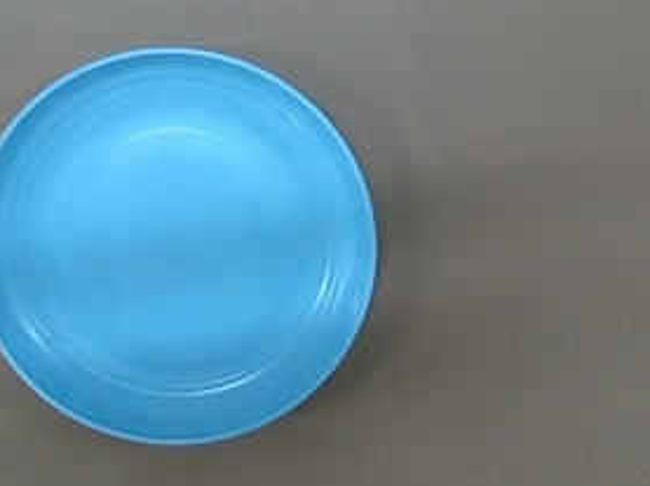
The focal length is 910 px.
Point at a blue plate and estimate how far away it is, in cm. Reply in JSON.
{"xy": [174, 224], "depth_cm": 46.0}
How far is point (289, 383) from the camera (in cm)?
46.2
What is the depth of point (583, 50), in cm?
45.5
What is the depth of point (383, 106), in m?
0.46
